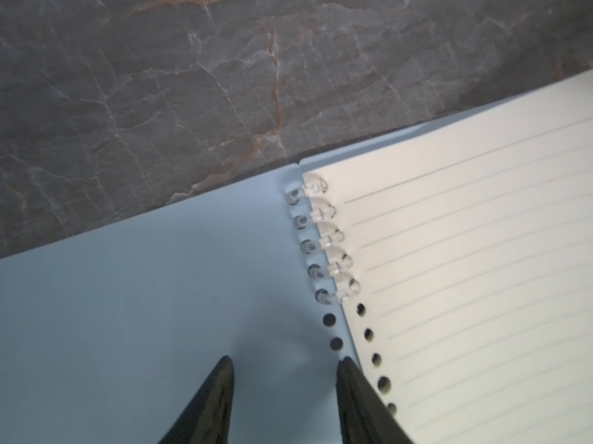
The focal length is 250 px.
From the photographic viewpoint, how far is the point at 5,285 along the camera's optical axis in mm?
89

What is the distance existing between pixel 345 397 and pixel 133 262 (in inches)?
3.56

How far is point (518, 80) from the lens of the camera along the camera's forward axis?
0.398 feet

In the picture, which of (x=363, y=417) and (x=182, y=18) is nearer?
(x=363, y=417)

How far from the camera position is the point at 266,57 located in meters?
0.108

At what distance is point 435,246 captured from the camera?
0.358 feet

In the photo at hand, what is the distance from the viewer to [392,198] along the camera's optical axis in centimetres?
10.8

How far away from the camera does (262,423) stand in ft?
0.316

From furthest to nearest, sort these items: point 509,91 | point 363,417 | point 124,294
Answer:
point 509,91 > point 124,294 > point 363,417

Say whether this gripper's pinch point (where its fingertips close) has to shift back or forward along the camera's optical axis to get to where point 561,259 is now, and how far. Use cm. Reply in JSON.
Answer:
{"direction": "forward", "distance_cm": 2.0}

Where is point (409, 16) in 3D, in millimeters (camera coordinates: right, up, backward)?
(52, 89, -118)

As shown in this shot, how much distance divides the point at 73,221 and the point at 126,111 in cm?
4.6

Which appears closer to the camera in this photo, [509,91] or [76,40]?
[76,40]

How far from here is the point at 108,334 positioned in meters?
0.092

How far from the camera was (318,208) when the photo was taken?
103mm

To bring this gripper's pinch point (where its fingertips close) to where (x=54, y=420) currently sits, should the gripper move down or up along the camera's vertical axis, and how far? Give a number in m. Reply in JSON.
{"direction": "down", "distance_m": 0.017}

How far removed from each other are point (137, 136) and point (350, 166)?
0.289ft

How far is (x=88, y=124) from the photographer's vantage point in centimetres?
9.7

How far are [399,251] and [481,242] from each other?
37mm

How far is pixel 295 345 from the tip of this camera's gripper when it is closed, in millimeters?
8

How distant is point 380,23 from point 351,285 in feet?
0.365

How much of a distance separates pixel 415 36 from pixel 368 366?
0.454ft

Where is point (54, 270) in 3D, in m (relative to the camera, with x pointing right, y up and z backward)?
(-0.093, -0.017, -0.092)

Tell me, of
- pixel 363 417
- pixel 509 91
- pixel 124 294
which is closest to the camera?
pixel 363 417

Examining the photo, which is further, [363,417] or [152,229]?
[152,229]

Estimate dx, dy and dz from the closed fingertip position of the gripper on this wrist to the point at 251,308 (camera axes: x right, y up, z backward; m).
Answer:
(-0.015, 0.019, -0.004)

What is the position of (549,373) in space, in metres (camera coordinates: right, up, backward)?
(0.109, -0.061, -0.110)
